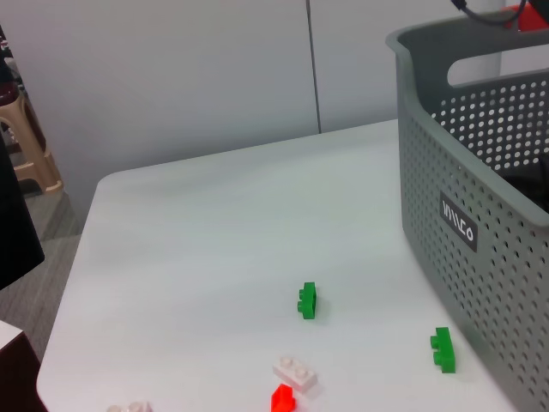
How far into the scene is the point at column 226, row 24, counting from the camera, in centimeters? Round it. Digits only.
68

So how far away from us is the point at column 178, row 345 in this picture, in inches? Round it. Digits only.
17

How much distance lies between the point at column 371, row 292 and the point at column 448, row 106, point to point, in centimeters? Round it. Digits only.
19

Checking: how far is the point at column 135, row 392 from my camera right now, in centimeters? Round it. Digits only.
40

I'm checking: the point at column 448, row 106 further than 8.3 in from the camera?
yep

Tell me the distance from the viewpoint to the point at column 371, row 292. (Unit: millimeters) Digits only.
458

